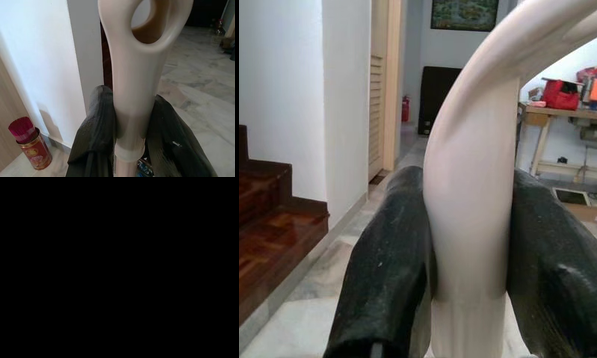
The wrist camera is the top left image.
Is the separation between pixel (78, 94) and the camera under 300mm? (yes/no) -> no
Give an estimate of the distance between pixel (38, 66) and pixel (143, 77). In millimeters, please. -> approx 632mm
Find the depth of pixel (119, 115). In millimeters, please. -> Somewhere near 72mm.
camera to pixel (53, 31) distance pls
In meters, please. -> Estimated at 0.449m.
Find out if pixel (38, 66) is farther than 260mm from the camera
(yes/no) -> yes
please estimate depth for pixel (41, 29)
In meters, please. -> I'd say 0.476m.
